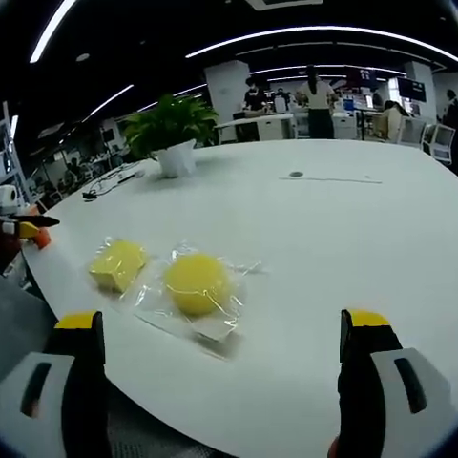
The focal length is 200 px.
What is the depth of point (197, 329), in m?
0.210
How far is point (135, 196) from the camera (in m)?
0.706
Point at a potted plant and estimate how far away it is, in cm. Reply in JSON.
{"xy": [164, 133], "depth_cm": 64.6}
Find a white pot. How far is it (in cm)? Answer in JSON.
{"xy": [176, 161], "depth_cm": 72.0}
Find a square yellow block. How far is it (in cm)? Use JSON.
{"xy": [115, 267], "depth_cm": 28.8}
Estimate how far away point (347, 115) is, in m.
2.244
